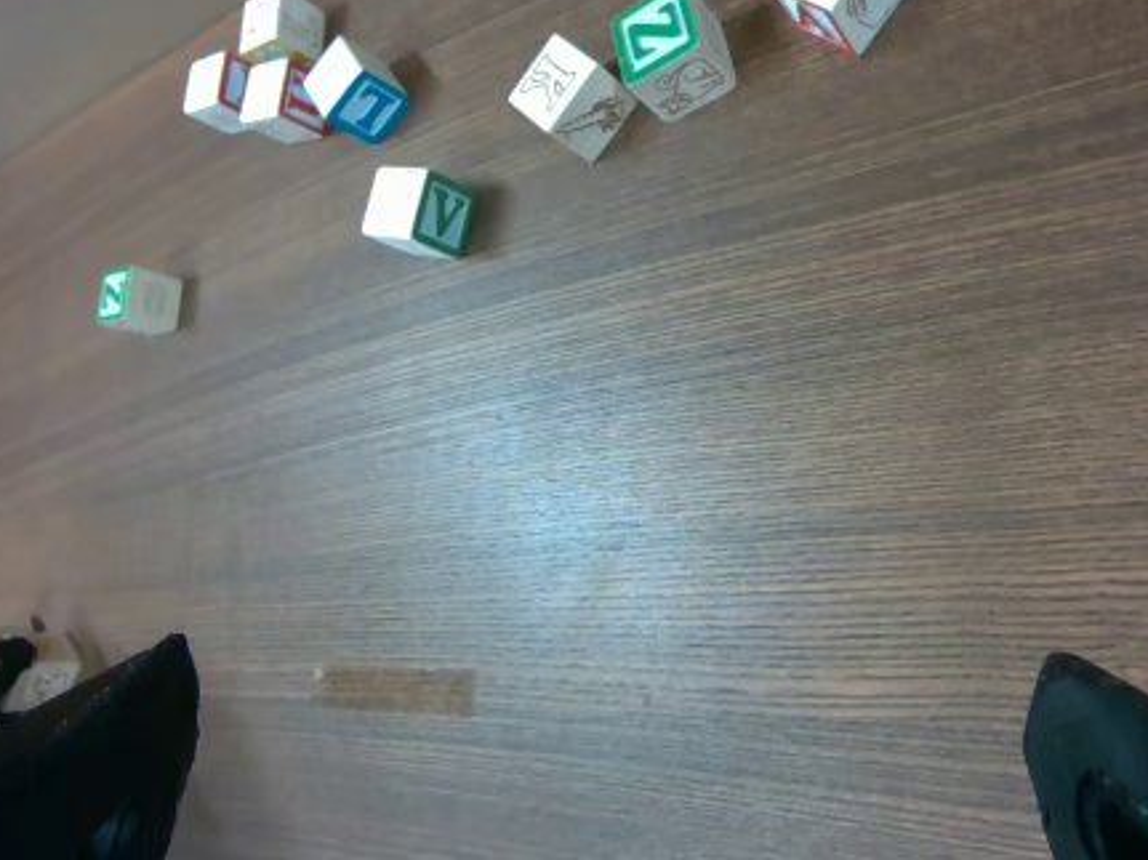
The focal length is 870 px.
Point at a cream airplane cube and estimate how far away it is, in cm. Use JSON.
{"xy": [571, 97], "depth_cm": 30.6}
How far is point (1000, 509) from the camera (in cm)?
23.3
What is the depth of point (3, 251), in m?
0.62
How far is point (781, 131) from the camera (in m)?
0.29
